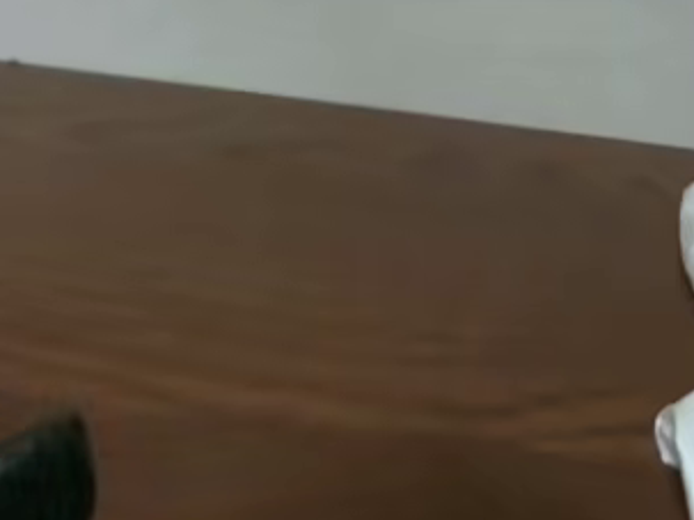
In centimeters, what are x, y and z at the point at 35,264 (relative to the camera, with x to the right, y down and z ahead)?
(-15.8, 0.1, 41.3)

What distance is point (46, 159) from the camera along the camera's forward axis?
0.506 meters

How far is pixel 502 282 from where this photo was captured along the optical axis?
1.380 ft

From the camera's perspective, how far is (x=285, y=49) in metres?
0.592

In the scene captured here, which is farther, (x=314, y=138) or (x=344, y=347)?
(x=314, y=138)

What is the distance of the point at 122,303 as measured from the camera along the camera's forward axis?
1.278 feet

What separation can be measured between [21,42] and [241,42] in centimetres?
17.6

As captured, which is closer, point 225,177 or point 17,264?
point 17,264

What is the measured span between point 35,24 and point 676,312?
1.716 ft

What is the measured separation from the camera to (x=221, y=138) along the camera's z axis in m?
0.549

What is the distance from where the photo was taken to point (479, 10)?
1.807 feet

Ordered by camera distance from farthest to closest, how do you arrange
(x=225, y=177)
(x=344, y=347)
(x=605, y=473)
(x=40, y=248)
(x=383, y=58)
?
1. (x=383, y=58)
2. (x=225, y=177)
3. (x=40, y=248)
4. (x=344, y=347)
5. (x=605, y=473)

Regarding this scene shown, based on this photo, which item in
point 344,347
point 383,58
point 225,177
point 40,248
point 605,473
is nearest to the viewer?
point 605,473

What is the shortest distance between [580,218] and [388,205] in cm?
13.0

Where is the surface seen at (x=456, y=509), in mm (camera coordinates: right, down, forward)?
(44, 98, 296)

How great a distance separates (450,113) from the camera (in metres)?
0.603

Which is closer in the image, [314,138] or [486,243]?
[486,243]

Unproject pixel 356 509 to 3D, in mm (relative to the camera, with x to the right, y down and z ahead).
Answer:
(5, 96, 296)

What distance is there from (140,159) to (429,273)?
0.216 meters

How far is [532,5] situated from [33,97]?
0.380 m

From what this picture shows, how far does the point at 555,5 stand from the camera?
541 mm

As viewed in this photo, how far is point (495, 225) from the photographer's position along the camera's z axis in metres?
0.473

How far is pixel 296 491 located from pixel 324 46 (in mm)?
384
